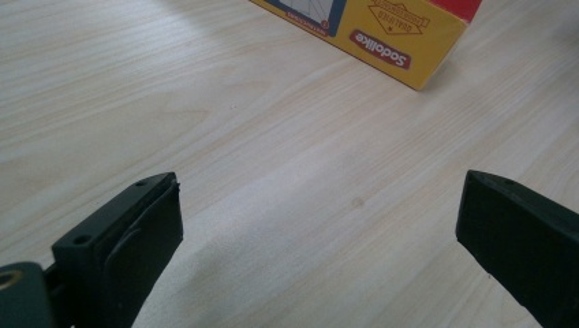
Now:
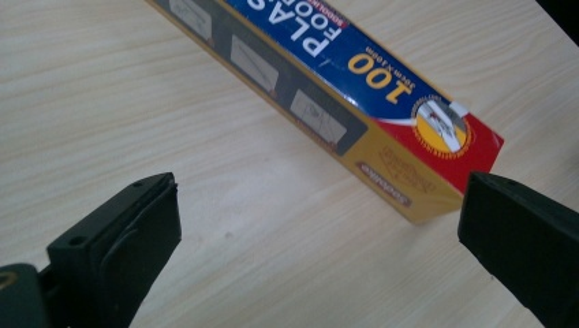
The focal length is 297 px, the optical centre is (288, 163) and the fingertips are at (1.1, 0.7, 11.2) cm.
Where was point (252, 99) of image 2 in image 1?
[243, 4]
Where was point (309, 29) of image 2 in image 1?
out of view
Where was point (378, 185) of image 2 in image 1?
[375, 53]
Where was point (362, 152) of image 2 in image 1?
[353, 15]
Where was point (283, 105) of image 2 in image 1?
[271, 2]
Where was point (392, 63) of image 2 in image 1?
out of view
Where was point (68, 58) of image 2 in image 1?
out of view
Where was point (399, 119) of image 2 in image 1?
out of view
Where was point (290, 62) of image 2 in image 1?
out of view
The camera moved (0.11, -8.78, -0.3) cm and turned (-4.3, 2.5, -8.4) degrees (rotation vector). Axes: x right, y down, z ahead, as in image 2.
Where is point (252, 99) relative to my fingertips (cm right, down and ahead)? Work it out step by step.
Match in image 1: (243, 4)
Lens distortion: small
Without the rotation = (243, 4) rotated by (4.3, -2.5, 8.4) degrees = (254, -33)
Disparity in y = -33 - 99 = -132 px
Pixels from centre = -33 - 163 = -196 px
Depth = (focal length * move down - pixels from centre * move ahead) / disparity = (297 * (-8.78) - (-196) * (-0.3)) / (-132) = (-2607.66 - 58.8) / (-132) = -2666.46 / (-132) = 20.2 cm
Right of the camera = (x - centre x) * depth / focal length = (252 - 288) * 20.2 / 297 = -2.4 cm
Down from the camera = (y - centre y) * depth / focal length = (99 - 163) * 20.2 / 297 = -4.4 cm
From the fingertips = (right, down, depth) - fingertips = (-2.4, -4.4, 20.2) - (1.1, 0.7, 11.2) = (-3.5, -5.1, 9.0) cm
Is that point where the fingertips would close? no
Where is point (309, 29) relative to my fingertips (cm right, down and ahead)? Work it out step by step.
Match in image 1: out of view, so can't triangulate
Depth by eye ~ 16.1 cm
Right of the camera = (x - centre x) * depth / focal length = (309 - 288) * 16.1 / 297 = 1.1 cm
Down from the camera = (y - centre y) * depth / focal length = (29 - 163) * 16.1 / 297 = -7.3 cm
From the fingertips = (right, down, depth) - fingertips = (1.1, -7.3, 16.1) - (1.1, 0.7, 11.2) = (0.0, -8.0, 4.9) cm
Is that point where the fingertips would close? no
